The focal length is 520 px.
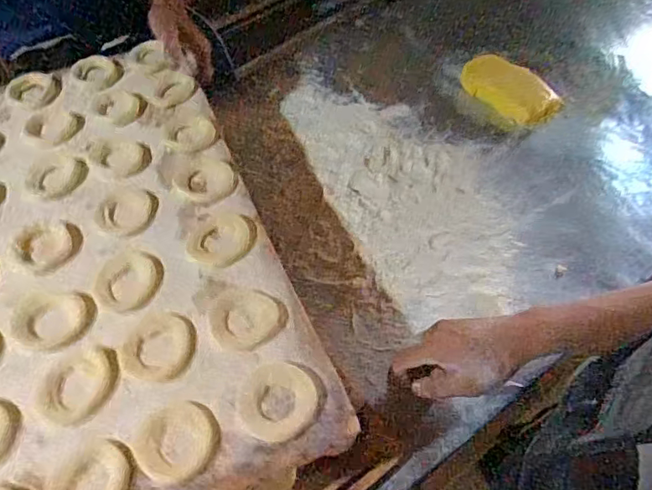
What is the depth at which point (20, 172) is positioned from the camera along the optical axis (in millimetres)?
596

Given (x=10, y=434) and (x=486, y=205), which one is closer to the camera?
(x=10, y=434)

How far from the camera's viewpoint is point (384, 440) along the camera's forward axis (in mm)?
522

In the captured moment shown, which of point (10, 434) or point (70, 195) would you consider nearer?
point (10, 434)

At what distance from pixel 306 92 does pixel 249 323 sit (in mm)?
475

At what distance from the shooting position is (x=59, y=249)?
529 millimetres

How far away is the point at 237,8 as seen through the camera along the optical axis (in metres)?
0.808

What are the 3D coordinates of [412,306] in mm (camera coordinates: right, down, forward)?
(104, 74, 619)

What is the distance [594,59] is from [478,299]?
0.489 m

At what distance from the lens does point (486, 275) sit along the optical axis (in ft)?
2.078

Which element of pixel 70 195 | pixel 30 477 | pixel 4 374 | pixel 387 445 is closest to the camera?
pixel 30 477

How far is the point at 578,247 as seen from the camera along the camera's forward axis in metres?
0.646

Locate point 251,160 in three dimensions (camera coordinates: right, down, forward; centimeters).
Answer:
(-10.8, -12.3, 75.3)

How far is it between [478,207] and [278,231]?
269 millimetres

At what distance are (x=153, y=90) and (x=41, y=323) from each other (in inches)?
13.37

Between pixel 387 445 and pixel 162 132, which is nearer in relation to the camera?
pixel 387 445

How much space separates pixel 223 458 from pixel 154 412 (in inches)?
2.85

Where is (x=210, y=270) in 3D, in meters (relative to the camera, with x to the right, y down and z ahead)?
(-0.116, 0.026, 0.522)

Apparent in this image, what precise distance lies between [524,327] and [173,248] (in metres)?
0.356

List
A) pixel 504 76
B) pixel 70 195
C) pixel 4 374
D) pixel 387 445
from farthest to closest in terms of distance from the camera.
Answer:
pixel 504 76 > pixel 70 195 > pixel 387 445 > pixel 4 374

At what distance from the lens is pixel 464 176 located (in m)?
0.721

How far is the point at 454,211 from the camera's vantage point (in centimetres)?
69.1

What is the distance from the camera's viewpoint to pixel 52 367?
1.526ft
